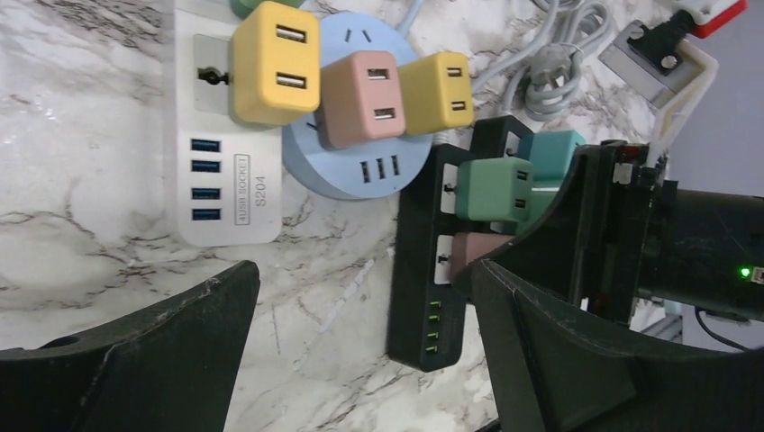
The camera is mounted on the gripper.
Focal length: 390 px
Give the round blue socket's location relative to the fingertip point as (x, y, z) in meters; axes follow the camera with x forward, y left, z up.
(0.072, 0.021, 0.047)
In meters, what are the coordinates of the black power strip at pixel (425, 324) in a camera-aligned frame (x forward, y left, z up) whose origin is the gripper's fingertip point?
(0.114, -0.034, -0.051)
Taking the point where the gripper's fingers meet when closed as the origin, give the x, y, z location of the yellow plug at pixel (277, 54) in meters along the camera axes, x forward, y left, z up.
(-0.002, 0.034, 0.082)
